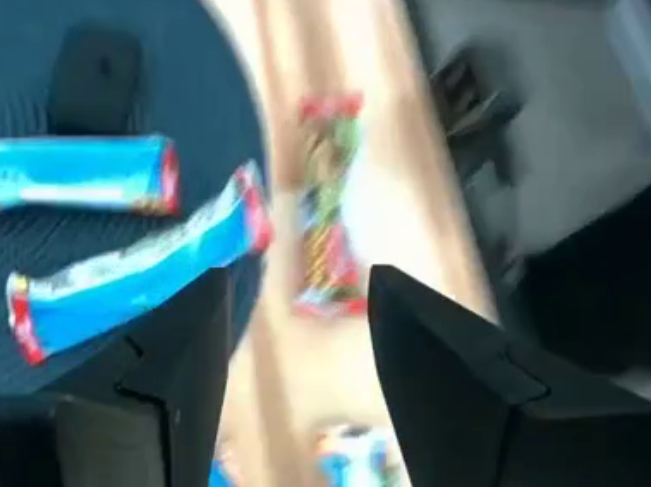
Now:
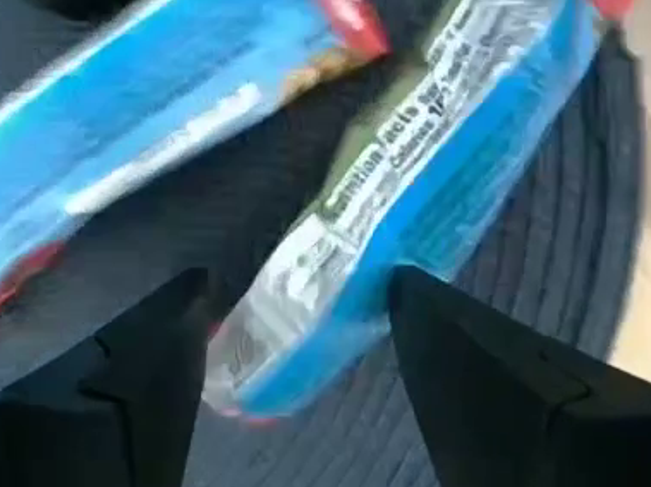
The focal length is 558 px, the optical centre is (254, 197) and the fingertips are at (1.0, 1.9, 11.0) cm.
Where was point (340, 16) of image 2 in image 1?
[165, 190]
